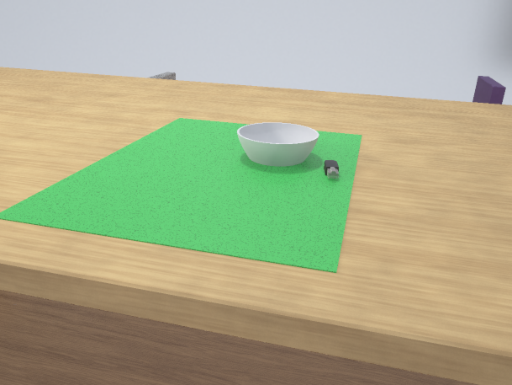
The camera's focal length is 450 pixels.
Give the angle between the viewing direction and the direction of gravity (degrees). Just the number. 67
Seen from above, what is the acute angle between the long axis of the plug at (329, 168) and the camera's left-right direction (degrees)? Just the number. 87
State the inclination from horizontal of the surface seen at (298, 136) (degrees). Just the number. 65
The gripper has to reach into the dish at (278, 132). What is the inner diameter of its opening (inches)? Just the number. 3.9
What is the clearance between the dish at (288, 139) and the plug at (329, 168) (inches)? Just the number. 0.9
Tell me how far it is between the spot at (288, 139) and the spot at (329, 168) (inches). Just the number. 4.4
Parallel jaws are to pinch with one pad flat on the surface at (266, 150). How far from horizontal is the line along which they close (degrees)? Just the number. 21
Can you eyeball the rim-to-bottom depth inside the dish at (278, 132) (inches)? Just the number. 1.2
